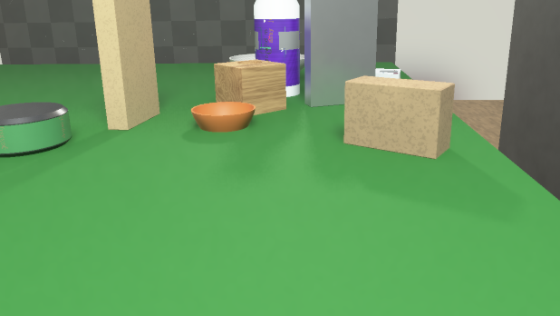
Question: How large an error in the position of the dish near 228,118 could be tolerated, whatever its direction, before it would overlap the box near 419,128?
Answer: 0.110m.

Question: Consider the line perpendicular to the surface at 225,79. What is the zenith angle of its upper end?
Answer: 90°.

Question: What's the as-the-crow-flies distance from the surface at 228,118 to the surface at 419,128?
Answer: 0.193m.

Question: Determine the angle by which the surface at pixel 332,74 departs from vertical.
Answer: 0°.

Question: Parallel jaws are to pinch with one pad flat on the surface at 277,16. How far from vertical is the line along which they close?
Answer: 90°.

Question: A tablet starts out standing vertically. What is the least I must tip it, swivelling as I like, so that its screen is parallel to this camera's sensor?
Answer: 18°.

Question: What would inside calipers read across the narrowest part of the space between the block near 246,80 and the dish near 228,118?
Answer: 0.009m.

